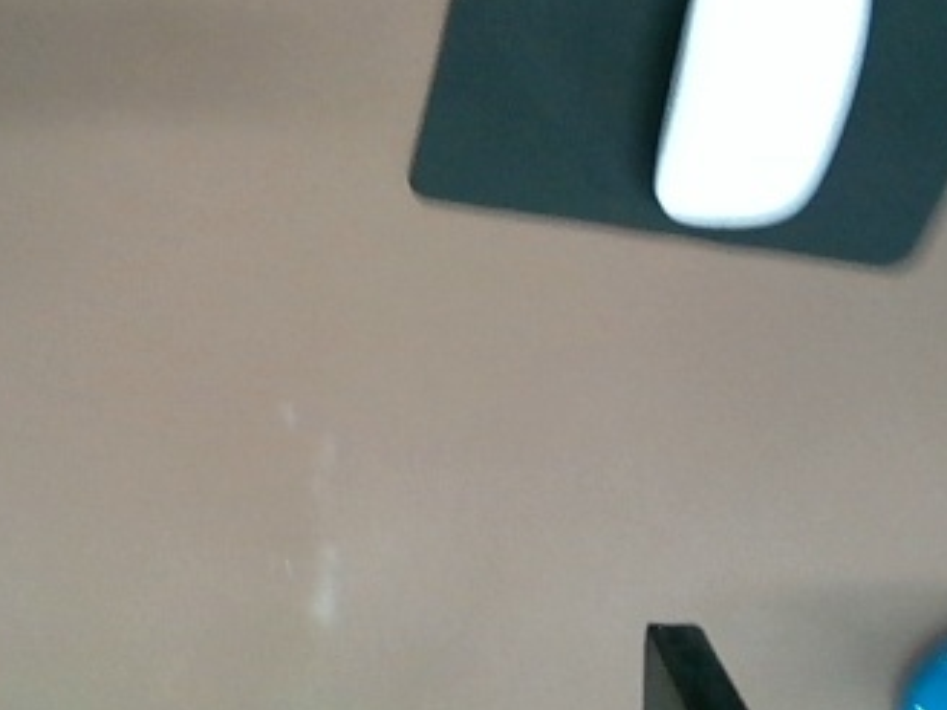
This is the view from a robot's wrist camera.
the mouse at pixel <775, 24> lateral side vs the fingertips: Right.
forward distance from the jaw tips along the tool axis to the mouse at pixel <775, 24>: 21 cm.
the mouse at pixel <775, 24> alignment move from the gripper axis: Right 14 cm, then up 11 cm.
